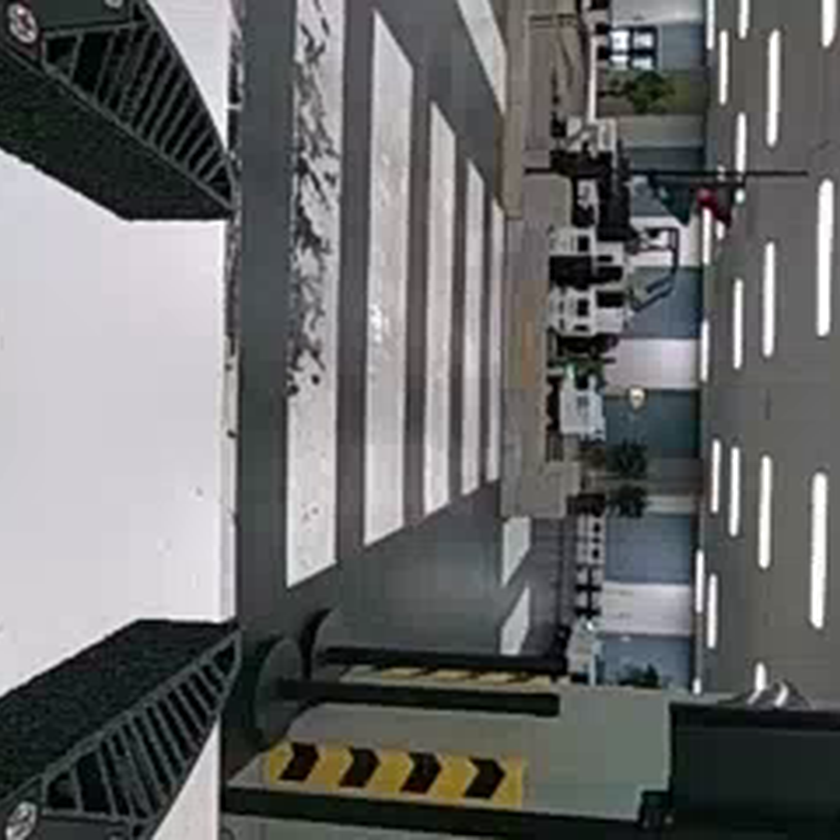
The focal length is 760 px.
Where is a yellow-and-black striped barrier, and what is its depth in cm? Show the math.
Location: (313, 768)
Edge pixels: (266, 765), (521, 785)
Apparent span = √((521 − 266)² + (785 − 765)²) = 256 px
Real span ≈ 76.2 cm
Distance from the camera = focal length × real span / apparent span = 760 × 76.2 / 256 = 226.2 cm
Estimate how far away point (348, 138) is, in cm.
286.6
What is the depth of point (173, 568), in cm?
53.6
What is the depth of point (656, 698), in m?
2.823
